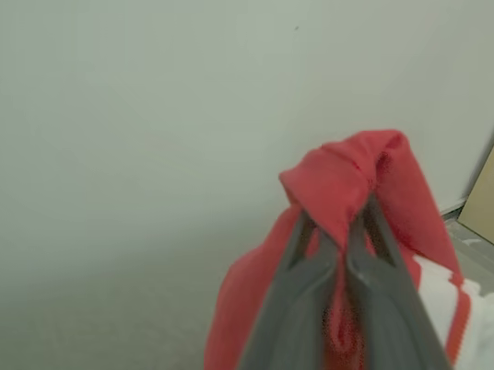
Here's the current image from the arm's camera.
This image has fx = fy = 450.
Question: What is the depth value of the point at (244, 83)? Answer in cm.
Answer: 58.9 centimeters.

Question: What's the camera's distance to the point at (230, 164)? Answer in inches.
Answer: 25.9 inches.

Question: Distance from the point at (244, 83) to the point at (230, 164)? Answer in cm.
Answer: 12.4 centimeters.

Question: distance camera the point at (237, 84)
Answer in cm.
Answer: 58.8 centimeters.

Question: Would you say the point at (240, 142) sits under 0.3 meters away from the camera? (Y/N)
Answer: N.

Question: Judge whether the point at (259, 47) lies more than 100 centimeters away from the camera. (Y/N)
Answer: N.

